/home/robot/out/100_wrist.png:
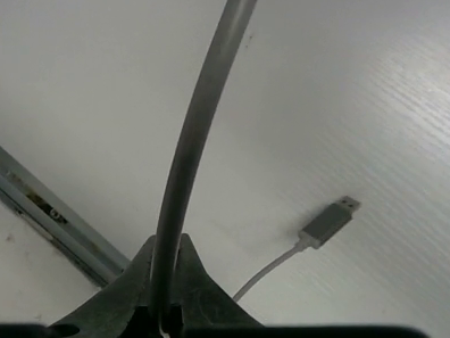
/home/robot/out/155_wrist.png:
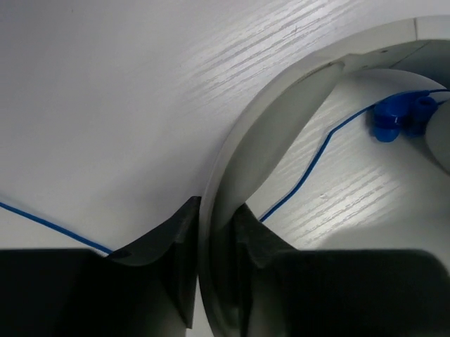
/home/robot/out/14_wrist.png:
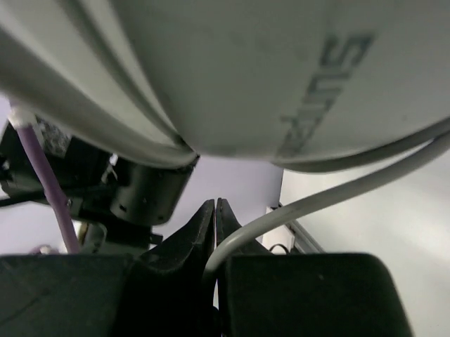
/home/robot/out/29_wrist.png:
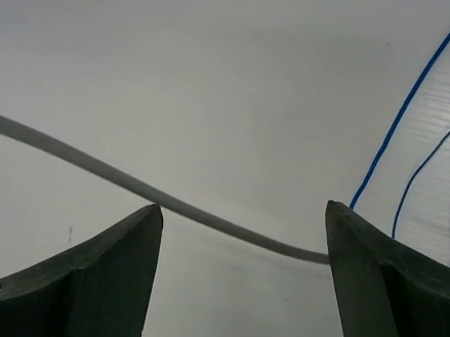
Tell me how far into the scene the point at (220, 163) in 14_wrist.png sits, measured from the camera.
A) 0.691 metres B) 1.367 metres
A
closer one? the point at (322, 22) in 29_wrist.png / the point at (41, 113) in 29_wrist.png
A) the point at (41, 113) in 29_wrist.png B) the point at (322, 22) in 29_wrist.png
B
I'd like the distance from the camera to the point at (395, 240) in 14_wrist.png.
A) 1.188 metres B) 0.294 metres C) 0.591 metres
B
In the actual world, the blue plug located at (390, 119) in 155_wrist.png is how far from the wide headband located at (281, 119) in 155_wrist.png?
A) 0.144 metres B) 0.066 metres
B
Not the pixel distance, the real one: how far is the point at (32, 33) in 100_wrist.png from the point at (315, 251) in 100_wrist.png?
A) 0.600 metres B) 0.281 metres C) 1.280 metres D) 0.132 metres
B
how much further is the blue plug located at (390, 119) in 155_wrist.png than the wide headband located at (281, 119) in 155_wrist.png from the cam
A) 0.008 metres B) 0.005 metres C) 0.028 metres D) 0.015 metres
C
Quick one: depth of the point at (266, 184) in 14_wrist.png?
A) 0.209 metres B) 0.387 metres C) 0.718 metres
C
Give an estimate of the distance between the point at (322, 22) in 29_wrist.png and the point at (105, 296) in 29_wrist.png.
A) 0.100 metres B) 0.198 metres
B
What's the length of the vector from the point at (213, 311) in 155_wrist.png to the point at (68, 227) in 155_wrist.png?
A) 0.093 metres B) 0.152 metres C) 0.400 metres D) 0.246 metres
A
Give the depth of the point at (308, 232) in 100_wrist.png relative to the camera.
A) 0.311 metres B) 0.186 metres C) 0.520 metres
A
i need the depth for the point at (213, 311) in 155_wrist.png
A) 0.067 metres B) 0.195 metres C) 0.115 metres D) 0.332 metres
C
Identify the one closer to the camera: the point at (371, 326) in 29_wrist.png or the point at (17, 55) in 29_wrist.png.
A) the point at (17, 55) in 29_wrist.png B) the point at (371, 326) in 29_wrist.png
B
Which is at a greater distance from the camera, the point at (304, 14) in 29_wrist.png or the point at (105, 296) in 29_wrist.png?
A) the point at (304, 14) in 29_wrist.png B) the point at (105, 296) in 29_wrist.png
A
